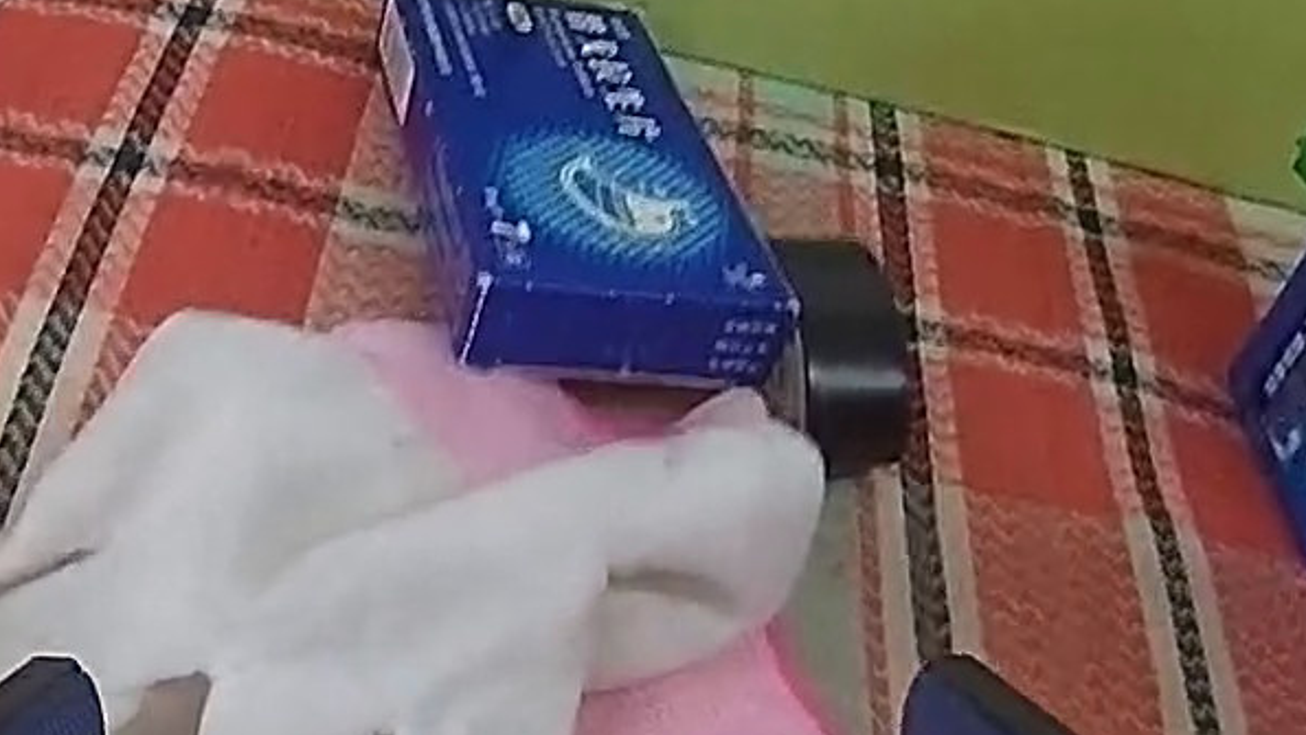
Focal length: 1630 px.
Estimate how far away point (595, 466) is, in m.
0.217
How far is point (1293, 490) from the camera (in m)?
0.296
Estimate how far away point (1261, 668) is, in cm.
26.8
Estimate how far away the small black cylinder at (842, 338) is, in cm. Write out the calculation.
Actual size ≈ 4.2 cm
Endpoints: (841, 240), (845, 477)
Size in pixels = √((845 − 841)² + (477 − 240)²) = 237 px
Distance = focal length × actual size / size in pixels = 1630 × 4.2 / 237 = 28.9 cm
